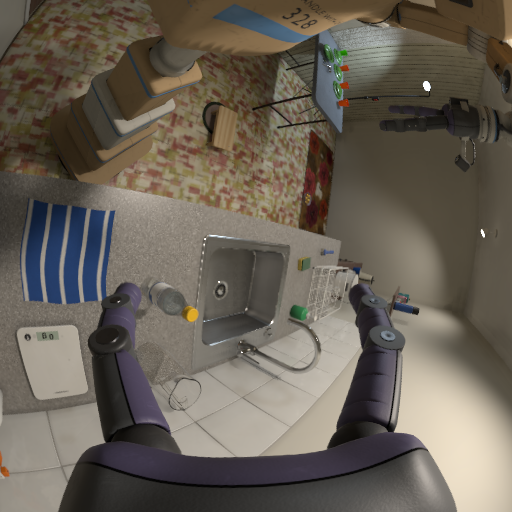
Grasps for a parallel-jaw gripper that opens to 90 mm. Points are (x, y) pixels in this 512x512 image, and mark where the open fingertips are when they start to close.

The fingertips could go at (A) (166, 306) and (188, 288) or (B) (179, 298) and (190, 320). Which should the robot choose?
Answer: B

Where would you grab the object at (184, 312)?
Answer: [[178, 320], [190, 300]]

